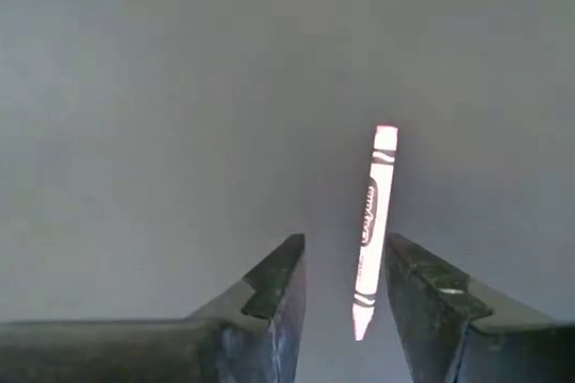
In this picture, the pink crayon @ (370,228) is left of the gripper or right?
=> Right.
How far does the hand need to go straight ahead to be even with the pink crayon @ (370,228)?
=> 1.4 in.
